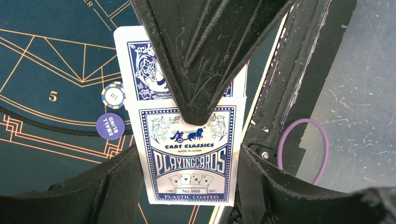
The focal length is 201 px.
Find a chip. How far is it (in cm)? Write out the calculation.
Pixel: (113, 95)
Edge pixels: (110, 83), (116, 109)
Size in pixels = √((116 − 110)² + (109 − 83)²) = 27 px
True size ≈ 4.2 cm
Distance from the camera = focal length × true size ÷ size in pixels = 201 × 4.2 ÷ 27 = 31.3 cm
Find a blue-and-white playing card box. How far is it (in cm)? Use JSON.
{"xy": [189, 179], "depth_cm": 13.5}
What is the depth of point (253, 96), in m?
0.368
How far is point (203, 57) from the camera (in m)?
0.088
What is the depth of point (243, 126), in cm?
37.7
